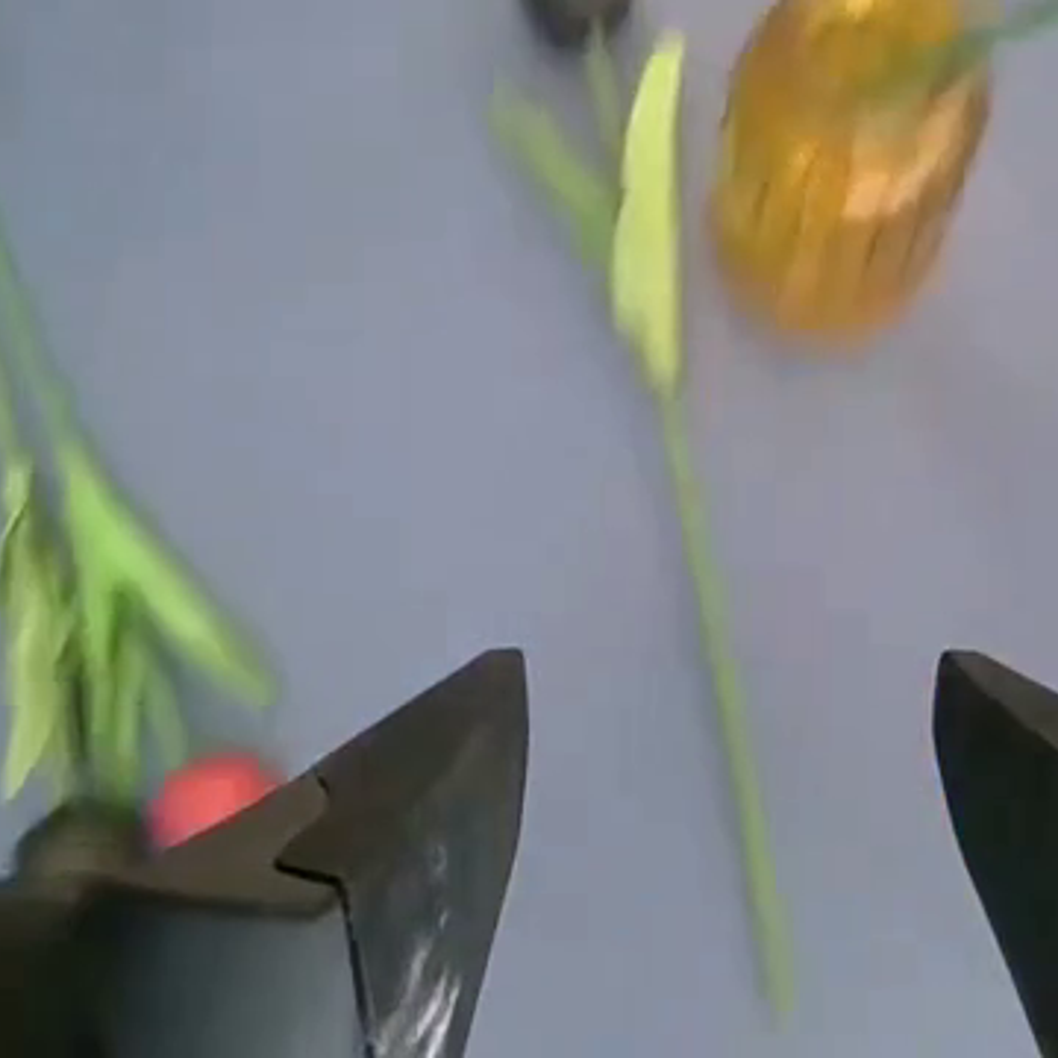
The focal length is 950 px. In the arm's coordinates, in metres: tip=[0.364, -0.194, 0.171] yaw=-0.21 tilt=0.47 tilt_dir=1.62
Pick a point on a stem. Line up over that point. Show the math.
Stem: at (730, 695)
Going straight down, the gripper lands at: (760, 650)
Error right in the picture ≈ -0.009 m
Error up in the picture ≈ -0.013 m
Picture right, in the arm's axes = (cos(yaw), sin(yaw)) = (cos(-0.21), sin(-0.21)) = (0.978, -0.208)
Picture up, in the arm's axes = (-sin(yaw), cos(yaw)) = (0.208, 0.978)
Move = error right × picture right + error up × picture up = -0.009 × (0.978, -0.208) + (-0.013) × (0.208, 0.978) = (-0.012, -0.011) m
Goal = tip + move = (0.364, -0.194) + (-0.012, -0.011) = (0.352, -0.205) m
Length of the move = √((-0.012)² + (-0.011)²) = 0.016 m
Lined up to begin with (within 0.02 m)? 0.016 < 0.02, so yes
